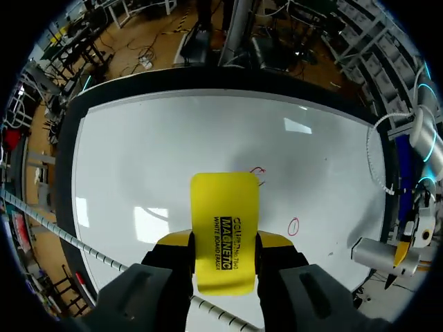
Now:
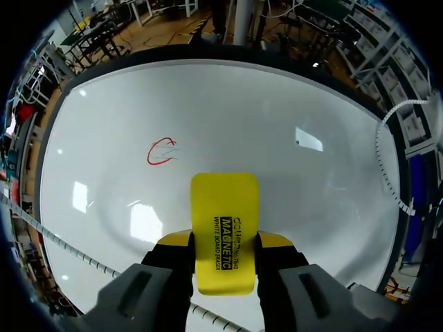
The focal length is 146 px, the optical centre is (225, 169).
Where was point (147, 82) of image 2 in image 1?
[216, 113]
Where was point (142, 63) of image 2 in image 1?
[195, 88]
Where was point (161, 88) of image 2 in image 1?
[235, 121]
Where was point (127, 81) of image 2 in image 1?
[188, 108]
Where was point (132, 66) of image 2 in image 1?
[182, 88]
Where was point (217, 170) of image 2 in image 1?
[291, 184]
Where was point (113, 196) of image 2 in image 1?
hidden
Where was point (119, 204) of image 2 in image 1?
hidden
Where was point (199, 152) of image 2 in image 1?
[281, 175]
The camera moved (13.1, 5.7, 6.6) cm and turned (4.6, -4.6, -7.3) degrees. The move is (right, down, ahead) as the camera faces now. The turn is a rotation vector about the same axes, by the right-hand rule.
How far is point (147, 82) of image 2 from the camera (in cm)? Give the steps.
Same point in image 1: (216, 113)
Lens distortion: too large to triangulate
Estimated depth: about 16.7 cm
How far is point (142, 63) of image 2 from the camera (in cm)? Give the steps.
Same point in image 1: (195, 88)
Lens distortion: too large to triangulate
Estimated depth: about 17.9 cm
